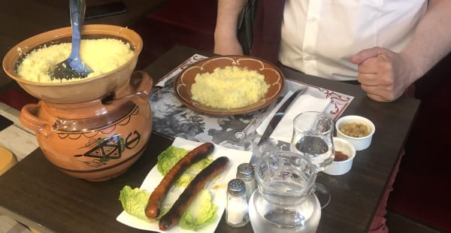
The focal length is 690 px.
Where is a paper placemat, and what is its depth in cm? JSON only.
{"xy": [224, 125], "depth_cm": 127.6}
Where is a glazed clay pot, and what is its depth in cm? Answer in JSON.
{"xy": [93, 131], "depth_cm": 109.3}
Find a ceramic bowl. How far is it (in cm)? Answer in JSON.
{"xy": [224, 62], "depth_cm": 142.8}
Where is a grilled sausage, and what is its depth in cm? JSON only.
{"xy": [174, 177], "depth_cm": 111.3}
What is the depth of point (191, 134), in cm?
125.3
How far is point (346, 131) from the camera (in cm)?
121.8
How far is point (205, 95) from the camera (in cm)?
132.1
